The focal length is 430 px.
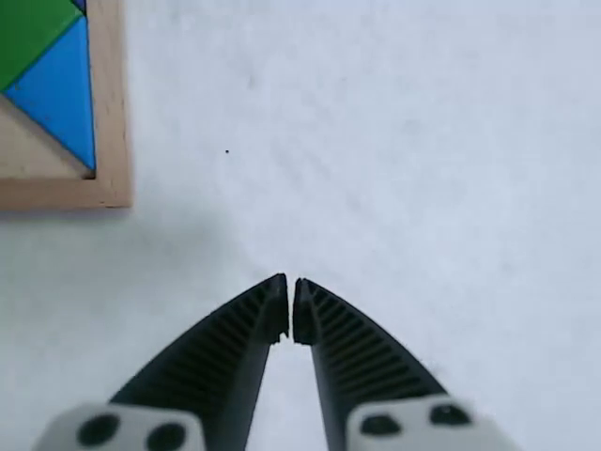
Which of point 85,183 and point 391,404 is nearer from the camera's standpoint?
point 391,404

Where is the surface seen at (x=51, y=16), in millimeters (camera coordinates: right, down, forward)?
(-76, -62, 132)

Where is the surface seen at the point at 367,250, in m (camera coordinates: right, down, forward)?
(0.028, 0.013, 0.168)

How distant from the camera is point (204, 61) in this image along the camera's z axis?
144mm

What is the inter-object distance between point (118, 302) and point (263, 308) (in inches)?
2.83

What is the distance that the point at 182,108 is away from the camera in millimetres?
146

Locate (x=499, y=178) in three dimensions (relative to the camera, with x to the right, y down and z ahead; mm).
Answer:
(82, -16, 173)

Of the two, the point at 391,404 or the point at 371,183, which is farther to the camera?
the point at 371,183

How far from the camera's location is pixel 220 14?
143 millimetres

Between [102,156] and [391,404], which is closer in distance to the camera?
[391,404]

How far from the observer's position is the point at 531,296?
0.611ft

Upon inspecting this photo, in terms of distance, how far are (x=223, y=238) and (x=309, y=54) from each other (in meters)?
0.072

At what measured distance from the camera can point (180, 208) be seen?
15.2 centimetres

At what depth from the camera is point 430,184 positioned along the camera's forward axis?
0.552ft

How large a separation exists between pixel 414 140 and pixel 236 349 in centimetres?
10.7

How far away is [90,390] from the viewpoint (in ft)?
0.512

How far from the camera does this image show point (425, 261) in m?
0.173

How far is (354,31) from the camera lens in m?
0.153

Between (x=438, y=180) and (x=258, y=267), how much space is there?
0.256 feet

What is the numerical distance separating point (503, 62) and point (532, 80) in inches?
0.58

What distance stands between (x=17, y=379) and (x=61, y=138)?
0.090 metres
